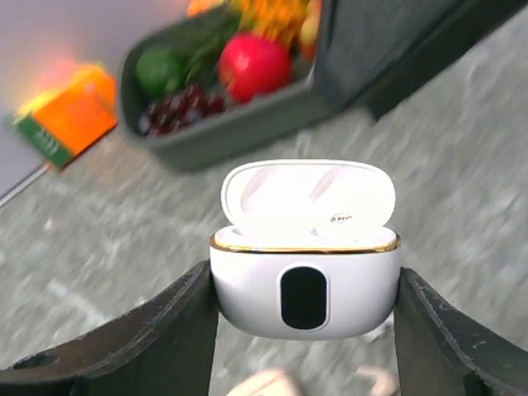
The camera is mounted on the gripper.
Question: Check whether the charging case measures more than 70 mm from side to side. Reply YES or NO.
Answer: NO

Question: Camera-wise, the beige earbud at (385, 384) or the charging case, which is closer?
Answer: The charging case

